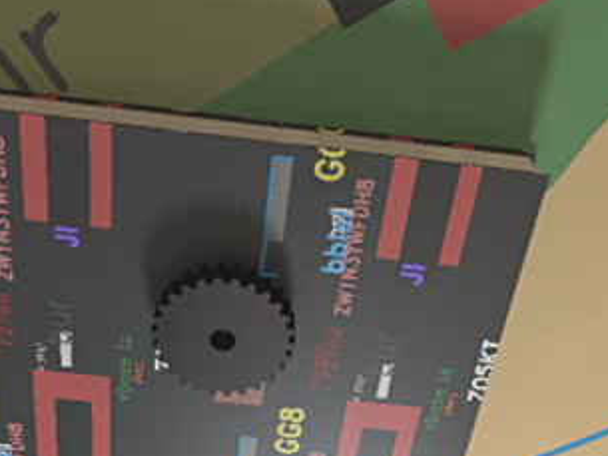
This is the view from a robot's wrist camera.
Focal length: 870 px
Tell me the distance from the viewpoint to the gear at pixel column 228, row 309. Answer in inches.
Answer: Depth: 9 in.
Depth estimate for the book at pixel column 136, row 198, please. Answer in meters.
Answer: 0.22 m from the camera.
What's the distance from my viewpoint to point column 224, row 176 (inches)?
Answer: Point column 224, row 176 sits about 9 in away.
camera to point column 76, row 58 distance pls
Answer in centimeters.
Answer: I'd say 22 cm.
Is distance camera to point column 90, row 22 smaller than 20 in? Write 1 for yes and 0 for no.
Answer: 1
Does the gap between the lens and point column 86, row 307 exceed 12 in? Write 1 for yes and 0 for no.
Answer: 0
